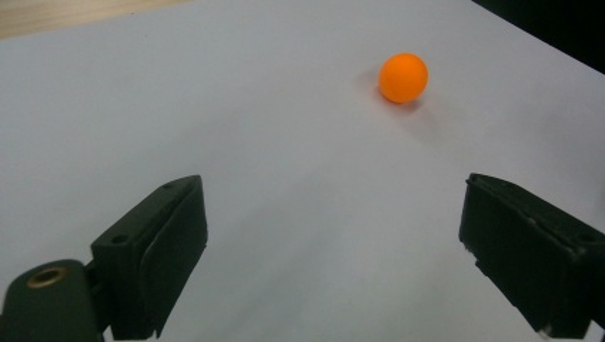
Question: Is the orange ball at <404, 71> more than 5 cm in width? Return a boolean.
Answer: False

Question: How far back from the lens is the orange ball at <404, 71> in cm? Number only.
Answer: 24.4

